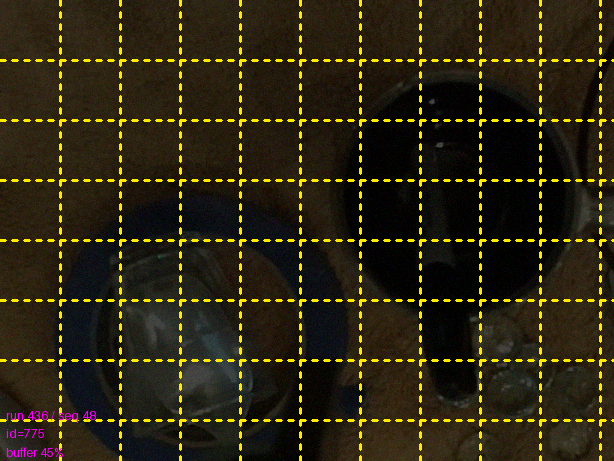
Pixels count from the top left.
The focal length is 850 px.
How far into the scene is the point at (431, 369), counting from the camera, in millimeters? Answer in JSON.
{"result_mm": 217}
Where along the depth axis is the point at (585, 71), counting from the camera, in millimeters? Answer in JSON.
{"result_mm": 322}
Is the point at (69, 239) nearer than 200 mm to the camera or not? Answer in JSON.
{"result": false}
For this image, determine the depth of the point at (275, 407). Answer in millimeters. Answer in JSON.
{"result_mm": 320}
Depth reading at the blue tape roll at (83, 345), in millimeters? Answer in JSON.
{"result_mm": 328}
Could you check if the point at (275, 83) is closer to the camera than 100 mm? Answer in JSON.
{"result": false}
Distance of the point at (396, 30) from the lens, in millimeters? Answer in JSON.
{"result_mm": 333}
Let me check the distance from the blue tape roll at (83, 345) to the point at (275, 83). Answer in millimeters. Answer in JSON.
{"result_mm": 124}
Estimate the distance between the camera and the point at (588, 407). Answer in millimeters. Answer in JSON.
{"result_mm": 318}
